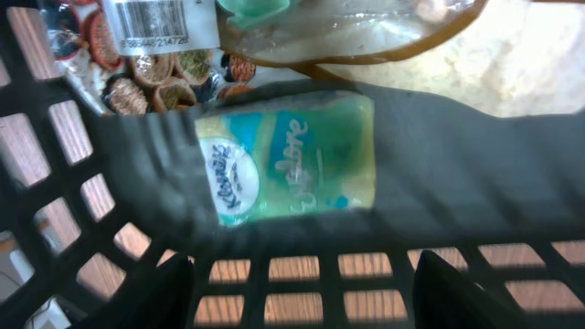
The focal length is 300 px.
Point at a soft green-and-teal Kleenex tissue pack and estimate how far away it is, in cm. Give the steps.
Pixel: (288, 155)
Edges: (205, 168), (374, 145)
Apparent size = sqrt((374 - 205)**2 + (168 - 145)**2) = 171 px
True size ~ 7.2 cm
Depth = focal length * true size / apparent size = 300 * 7.2 / 171 = 12.6 cm
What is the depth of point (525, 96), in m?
0.126
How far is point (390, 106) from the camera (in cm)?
14.4
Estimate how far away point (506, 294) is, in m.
0.129
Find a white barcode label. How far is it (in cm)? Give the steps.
Pixel: (160, 23)
Edges: (109, 28), (217, 28)
Apparent size = 217 - 109 = 108 px
True size ~ 3.9 cm
Depth = focal length * true size / apparent size = 300 * 3.9 / 108 = 10.8 cm
